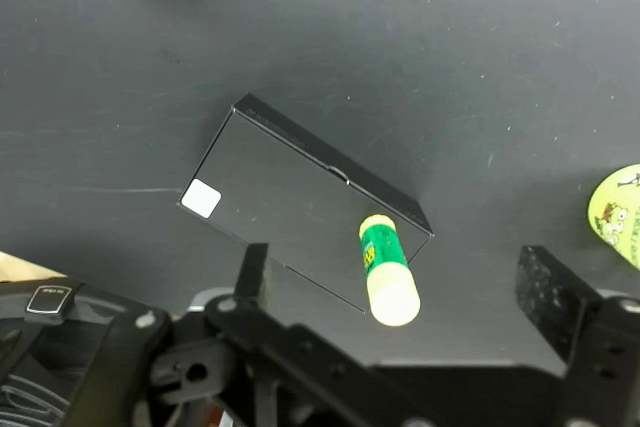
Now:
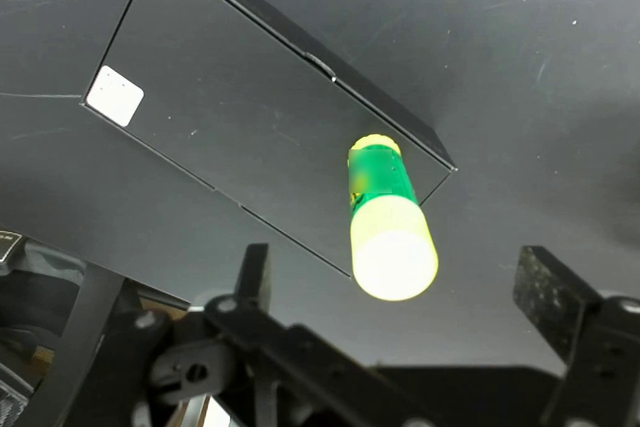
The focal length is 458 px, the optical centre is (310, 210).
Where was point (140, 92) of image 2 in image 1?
[219, 194]
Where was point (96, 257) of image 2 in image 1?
[165, 306]
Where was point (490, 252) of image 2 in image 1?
[467, 289]
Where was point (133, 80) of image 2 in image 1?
[214, 187]
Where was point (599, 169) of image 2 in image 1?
[539, 225]
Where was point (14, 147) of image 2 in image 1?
[108, 227]
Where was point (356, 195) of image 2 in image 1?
[368, 261]
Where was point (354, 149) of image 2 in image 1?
[363, 226]
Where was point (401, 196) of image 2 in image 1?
[397, 262]
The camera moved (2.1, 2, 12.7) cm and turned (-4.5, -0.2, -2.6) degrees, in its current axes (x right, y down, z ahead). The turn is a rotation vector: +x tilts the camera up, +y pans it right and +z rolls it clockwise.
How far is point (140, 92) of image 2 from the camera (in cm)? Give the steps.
In image 1: (219, 194)
Lens distortion: small
With the camera's turn undone = (219, 194) rotated by (4.5, 0.2, 2.6) degrees = (222, 154)
Disparity in x = 222 - 140 = 82 px
Pixels from centre = 222 - 310 = -88 px
Depth = (focal length · move right - pixels from centre · move ahead) / disparity = (458 · 2.1 - (-88) · 12.7) / 82 = (961.8 - (-1117.6)) / 82 = 2079.4 / 82 = 25.4 cm
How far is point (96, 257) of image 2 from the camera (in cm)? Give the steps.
In image 1: (165, 306)
Lens distortion: small
With the camera's turn undone = (165, 306) rotated by (4.5, 0.2, 2.6) degrees = (165, 262)
Disparity in x = 165 - 96 = 69 px
Pixels from centre = 165 - 310 = -145 px
Depth = (focal length · move right - pixels from centre · move ahead) / disparity = (458 · 2.1 - (-145) · 12.7) / 69 = (961.8 - (-1841.5)) / 69 = 2803.3 / 69 = 40.6 cm
